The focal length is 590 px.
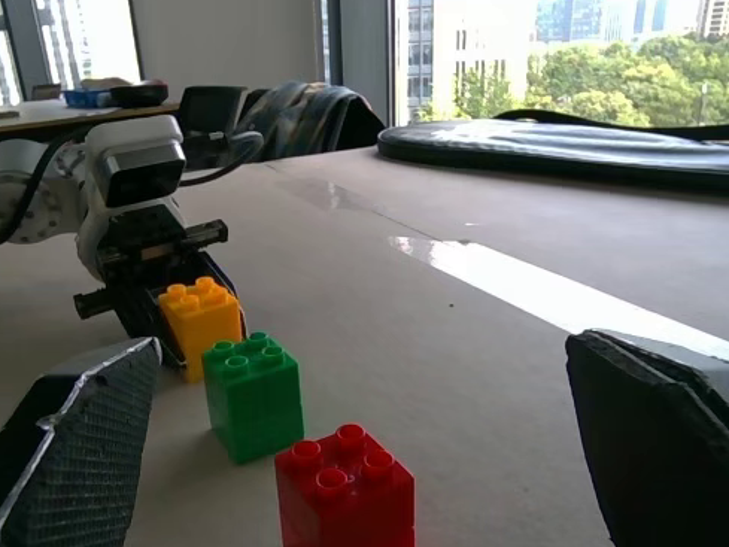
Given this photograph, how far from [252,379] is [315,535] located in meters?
0.077

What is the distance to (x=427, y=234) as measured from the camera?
49.7 cm

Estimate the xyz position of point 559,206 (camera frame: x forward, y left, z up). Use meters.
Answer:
(0.565, -0.180, 0.062)

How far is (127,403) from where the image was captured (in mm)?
85

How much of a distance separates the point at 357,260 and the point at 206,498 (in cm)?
25.4

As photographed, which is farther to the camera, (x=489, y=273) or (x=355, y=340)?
(x=489, y=273)

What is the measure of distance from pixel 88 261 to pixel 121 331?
47mm

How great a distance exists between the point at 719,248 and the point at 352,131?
81.4cm

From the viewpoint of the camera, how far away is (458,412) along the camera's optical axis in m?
0.259

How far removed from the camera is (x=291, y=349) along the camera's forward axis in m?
0.317

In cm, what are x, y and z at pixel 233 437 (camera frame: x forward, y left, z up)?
(22.7, 5.2, -6.5)

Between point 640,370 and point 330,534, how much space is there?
106mm

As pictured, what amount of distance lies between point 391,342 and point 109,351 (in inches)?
9.56

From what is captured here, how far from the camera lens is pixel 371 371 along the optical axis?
0.293m

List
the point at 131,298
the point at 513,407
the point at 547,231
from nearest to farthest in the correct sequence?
the point at 513,407 < the point at 131,298 < the point at 547,231

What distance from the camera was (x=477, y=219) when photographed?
1.741ft

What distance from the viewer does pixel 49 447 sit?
0.062 metres

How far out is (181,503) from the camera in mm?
210

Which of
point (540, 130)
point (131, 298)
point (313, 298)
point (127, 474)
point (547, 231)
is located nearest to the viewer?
point (127, 474)

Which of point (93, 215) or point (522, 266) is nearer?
point (93, 215)

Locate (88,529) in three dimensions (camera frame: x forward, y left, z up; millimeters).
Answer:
(69, 34, -32)

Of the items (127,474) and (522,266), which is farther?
(522,266)

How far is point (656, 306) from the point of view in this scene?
35.2 centimetres
